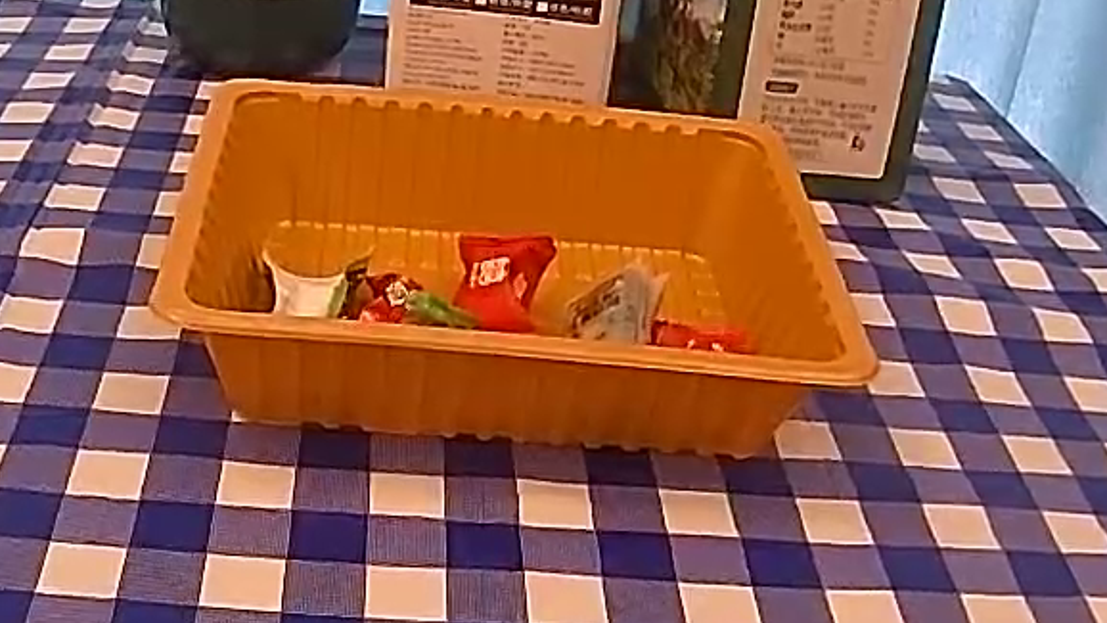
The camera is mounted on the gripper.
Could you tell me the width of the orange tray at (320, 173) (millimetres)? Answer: Around 274 millimetres.
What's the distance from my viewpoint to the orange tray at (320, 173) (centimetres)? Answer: Around 68.1 centimetres.
